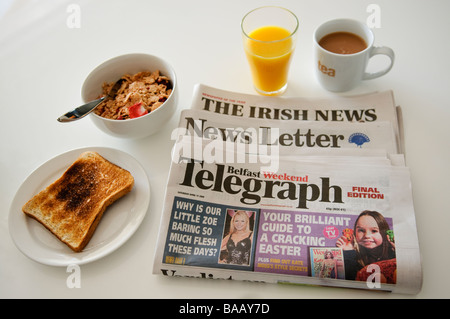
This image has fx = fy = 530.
Estimate the true distance between the point at [191, 184] and the white bowl at pixel [113, 76]. Give it in cm.
Answer:
20.2
What's the camera's distance to the white mug at pixel [346, 63], in cm?
Answer:
67.8
the depth at the white plate at pixel [107, 226], in cm?
Answer:
62.3
